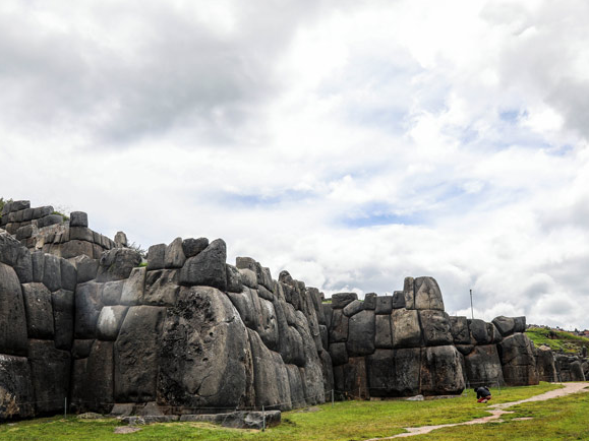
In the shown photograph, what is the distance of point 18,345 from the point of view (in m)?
24.0

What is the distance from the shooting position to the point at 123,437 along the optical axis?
61.5 ft

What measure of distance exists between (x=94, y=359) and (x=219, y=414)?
25.1 ft

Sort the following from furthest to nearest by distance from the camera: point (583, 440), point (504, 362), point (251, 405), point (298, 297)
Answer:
point (504, 362) > point (298, 297) > point (251, 405) > point (583, 440)

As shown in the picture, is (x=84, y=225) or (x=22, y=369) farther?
(x=84, y=225)

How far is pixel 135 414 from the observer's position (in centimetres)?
2417

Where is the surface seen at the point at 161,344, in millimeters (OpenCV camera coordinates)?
(-5900, 5547, 25032)

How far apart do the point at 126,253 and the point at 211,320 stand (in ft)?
23.0

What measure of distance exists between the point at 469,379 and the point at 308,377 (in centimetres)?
1605

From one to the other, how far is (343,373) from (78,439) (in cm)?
2550

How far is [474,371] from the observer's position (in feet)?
145

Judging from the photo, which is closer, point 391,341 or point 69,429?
point 69,429

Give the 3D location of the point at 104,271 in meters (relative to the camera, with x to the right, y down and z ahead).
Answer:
(-9.58, 2.62, 28.64)

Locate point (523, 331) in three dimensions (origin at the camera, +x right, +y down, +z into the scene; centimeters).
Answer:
(1925, 942, 4754)

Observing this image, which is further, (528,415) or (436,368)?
(436,368)

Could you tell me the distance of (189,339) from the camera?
24.4 m

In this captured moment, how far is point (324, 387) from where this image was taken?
3803 centimetres

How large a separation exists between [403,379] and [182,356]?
20085 millimetres

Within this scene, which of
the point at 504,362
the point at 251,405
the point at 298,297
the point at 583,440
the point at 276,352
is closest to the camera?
the point at 583,440

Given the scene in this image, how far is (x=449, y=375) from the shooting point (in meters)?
38.3

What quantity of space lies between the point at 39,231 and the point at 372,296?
934 inches

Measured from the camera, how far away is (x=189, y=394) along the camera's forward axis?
923 inches

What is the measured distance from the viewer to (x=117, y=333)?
86.5ft
